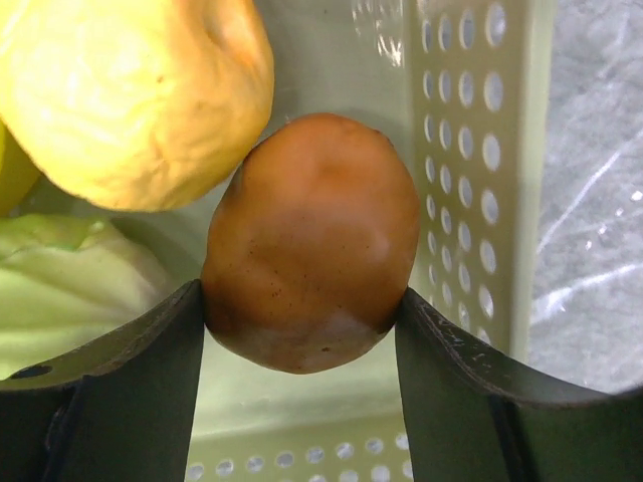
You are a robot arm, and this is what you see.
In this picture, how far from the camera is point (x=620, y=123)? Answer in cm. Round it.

Its depth is about 18cm.

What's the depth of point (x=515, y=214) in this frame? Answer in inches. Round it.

Roughly 4in.

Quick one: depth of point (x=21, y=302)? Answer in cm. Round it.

I'd say 11cm.

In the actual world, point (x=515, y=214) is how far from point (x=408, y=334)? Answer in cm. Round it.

Approximately 4cm.

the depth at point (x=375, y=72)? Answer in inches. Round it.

It's about 7in away.

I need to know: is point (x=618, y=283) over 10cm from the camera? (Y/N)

Y

